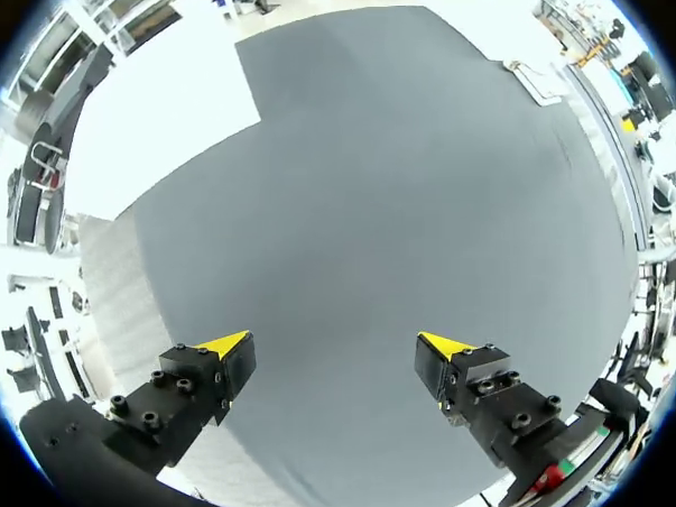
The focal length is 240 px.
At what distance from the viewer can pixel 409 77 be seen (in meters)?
0.35

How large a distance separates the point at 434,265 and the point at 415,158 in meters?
0.17

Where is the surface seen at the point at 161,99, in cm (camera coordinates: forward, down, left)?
(34.6, -36.1, 40.6)

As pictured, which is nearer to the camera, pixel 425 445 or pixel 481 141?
pixel 425 445

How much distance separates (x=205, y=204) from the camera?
1.085ft

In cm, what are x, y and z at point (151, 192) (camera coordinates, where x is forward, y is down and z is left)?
(33.2, -11.5, 34.7)

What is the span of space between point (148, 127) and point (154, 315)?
40.0cm

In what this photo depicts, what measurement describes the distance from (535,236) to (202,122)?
65.2 centimetres

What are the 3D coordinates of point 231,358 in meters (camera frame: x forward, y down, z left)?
(0.084, 0.043, 0.044)

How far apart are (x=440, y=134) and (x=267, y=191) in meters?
0.30

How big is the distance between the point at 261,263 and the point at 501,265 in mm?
376

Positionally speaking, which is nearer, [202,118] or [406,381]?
[406,381]

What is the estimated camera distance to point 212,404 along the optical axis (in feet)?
0.21

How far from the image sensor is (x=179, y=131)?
1.109ft

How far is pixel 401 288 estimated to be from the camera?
0.32 metres

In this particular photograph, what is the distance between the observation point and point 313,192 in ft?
1.09

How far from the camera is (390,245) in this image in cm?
32.5

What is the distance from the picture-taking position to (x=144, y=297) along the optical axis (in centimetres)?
31.7

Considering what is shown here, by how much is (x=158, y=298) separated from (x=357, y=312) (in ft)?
1.09

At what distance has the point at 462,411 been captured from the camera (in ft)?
0.20
